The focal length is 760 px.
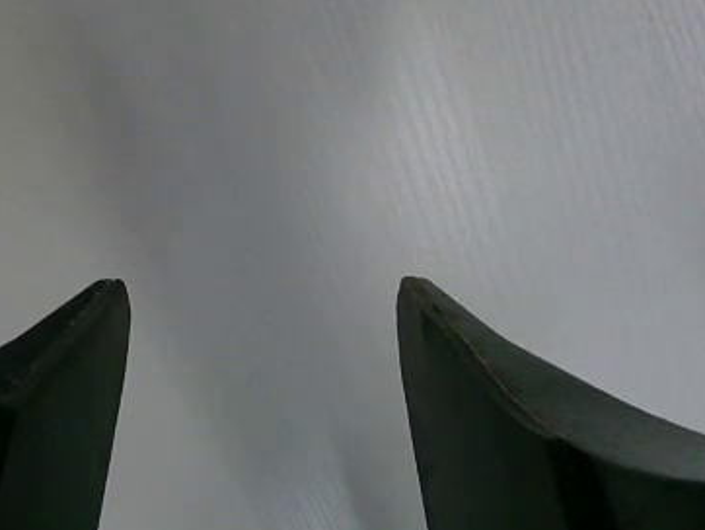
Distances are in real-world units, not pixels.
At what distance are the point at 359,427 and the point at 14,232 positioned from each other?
167 mm

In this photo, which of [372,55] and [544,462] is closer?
[544,462]

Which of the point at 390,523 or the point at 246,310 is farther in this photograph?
the point at 390,523

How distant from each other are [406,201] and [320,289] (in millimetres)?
50

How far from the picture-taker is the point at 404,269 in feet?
1.011

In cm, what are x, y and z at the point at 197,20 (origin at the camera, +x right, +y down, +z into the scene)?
(-5.6, -8.8, 26.4)

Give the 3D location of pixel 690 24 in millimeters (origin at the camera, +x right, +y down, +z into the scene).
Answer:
(117, -84, 273)

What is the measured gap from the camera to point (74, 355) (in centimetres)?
10.6

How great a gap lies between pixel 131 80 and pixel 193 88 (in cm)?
2.4

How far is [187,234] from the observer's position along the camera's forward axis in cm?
29.8

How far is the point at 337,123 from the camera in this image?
282 millimetres

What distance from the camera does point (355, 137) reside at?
0.285 m

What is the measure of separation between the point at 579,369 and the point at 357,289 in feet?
0.321

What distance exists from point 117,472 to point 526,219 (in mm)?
211

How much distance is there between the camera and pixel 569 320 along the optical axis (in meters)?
0.320

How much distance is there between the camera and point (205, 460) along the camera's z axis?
1.127 feet

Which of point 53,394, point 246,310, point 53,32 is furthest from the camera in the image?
point 246,310

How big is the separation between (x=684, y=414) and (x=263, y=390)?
17.6 cm

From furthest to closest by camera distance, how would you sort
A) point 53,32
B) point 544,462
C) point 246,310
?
point 246,310 > point 53,32 > point 544,462

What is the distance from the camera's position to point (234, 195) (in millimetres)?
292

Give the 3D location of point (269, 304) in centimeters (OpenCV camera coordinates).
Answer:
(-3.4, 1.6, 31.2)

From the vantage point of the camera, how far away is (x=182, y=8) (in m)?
0.262

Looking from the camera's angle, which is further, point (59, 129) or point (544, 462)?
point (59, 129)
